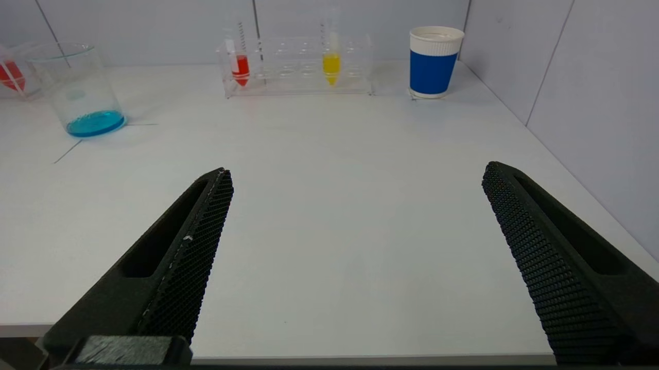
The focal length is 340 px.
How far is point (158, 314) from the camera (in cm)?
7.2
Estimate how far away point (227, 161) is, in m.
0.396
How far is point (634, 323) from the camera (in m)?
0.064
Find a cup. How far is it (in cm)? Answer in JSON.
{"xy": [435, 40], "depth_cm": 46.0}
